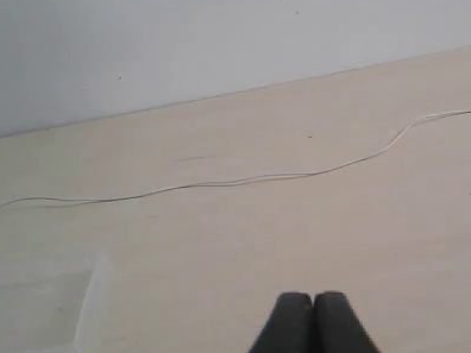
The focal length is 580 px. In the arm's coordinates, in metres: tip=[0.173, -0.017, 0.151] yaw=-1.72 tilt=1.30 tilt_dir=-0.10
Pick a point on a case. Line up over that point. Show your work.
Case: at (13, 319)
Where the gripper would land: below the image
Gap right in the image ≈ -0.235 m
Gap up in the image ≈ 0.192 m
Image right, in the arm's axes = (cos(yaw), sin(yaw)) = (cos(-1.72), sin(-1.72)) = (-0.149, -0.989)
Image up, in the arm's axes = (-sin(yaw), cos(yaw)) = (0.989, -0.149)
Move = gap right * image right + gap up * image up = -0.235 * (-0.149, -0.989) + 0.192 * (0.989, -0.149) = (0.225, 0.204) m
Target = tip + move = (0.173, -0.017) + (0.225, 0.204) = (0.398, 0.187) m
Length of the move = sqrt(0.225^2 + 0.204^2) = 0.304 m
Already lined up (within 0.02 m)? 0.304 >= 0.02, so no
